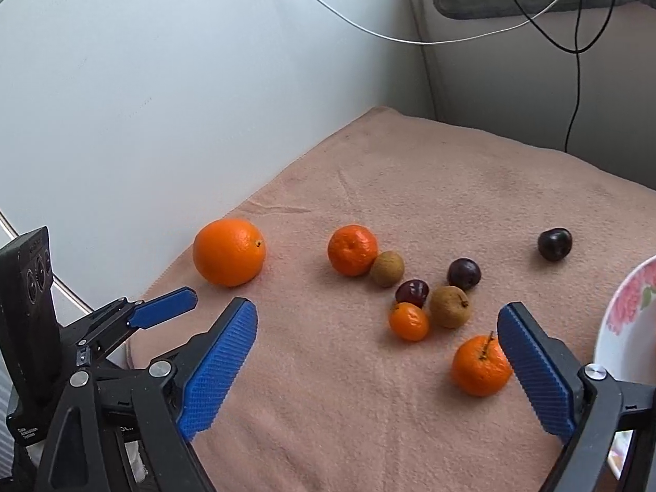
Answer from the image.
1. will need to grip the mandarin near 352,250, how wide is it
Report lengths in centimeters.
4.0 centimeters.
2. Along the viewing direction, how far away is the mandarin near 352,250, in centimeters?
25.0 centimeters.
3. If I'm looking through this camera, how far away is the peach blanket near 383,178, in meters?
0.347 meters.
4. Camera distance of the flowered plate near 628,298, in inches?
5.9 inches.
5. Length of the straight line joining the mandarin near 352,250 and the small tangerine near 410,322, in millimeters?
76 millimeters.
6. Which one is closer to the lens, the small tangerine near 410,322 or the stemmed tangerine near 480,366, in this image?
The stemmed tangerine.
